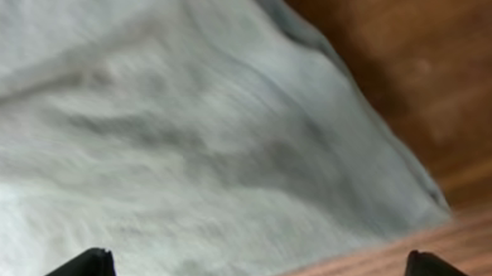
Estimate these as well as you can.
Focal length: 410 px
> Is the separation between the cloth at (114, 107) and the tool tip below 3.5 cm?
no
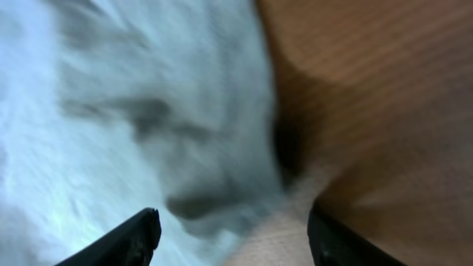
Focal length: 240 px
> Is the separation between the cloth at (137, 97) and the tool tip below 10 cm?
yes
